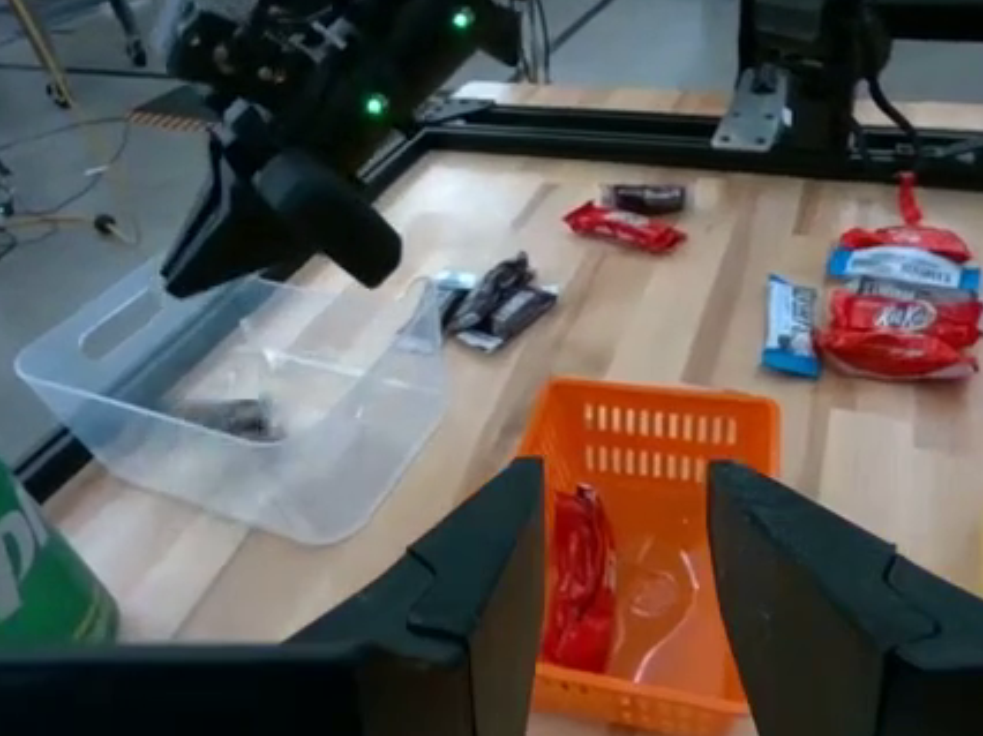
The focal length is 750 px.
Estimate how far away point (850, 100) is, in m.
0.595
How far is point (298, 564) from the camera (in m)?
0.369
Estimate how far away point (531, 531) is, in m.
0.083
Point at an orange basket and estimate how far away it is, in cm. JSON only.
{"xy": [624, 437], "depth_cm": 37.7}
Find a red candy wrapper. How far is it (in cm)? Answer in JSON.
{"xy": [582, 605], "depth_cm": 31.0}
